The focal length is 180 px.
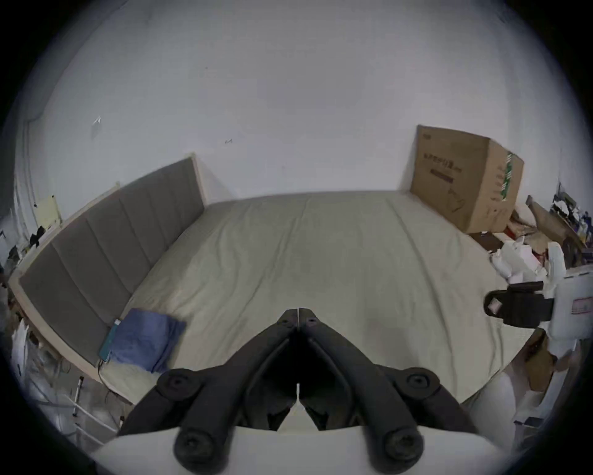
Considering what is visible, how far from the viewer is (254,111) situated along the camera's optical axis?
84.0 cm

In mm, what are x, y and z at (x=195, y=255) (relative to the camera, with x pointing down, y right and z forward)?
(70, -404, 627)

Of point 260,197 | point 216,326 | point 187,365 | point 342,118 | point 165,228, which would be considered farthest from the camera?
point 260,197

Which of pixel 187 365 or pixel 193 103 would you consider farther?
pixel 193 103

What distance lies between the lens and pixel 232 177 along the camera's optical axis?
1063mm

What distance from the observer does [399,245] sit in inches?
23.13

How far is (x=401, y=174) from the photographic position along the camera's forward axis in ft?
3.470

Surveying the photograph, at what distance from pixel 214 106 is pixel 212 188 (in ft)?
1.820

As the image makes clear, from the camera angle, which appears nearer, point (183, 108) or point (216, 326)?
point (216, 326)

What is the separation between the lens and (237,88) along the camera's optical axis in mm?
748

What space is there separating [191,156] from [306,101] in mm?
803

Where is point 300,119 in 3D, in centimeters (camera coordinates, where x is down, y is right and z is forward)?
(-69.6, 2.3, 87.8)

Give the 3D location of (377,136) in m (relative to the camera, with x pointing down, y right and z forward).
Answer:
(-0.649, 0.516, 0.921)

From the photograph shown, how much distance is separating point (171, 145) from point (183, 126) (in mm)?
162

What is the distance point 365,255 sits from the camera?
559 mm

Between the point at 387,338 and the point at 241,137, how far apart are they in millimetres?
1166

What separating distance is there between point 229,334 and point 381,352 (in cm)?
34.7

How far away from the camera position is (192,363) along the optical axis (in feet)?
0.936

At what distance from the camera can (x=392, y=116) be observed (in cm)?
83.9

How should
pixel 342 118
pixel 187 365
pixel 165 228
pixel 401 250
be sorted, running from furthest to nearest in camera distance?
pixel 342 118 → pixel 165 228 → pixel 401 250 → pixel 187 365

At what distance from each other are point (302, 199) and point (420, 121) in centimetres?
101.1

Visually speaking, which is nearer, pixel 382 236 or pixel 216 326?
pixel 216 326

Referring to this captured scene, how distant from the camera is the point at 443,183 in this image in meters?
0.756
